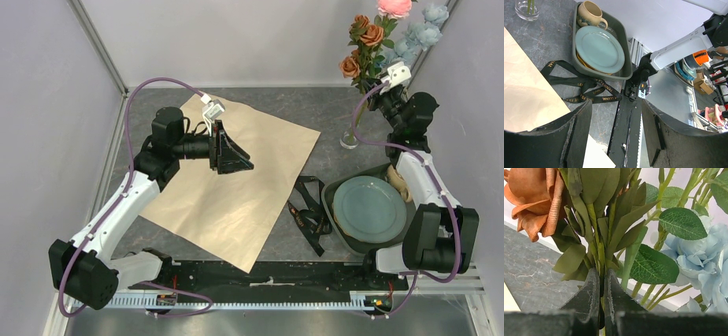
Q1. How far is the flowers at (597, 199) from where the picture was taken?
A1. 11.1cm

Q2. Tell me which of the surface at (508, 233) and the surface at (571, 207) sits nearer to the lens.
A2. The surface at (571, 207)

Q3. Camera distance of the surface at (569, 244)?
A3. 13.0cm

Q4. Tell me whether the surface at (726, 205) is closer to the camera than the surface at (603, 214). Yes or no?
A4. No

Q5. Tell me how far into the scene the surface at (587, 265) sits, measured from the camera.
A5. 13.5cm

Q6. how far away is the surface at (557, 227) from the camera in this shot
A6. 12.1cm

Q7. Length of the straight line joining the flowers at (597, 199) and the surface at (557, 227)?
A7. 3.0cm

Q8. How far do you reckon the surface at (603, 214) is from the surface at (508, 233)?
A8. 55.9cm

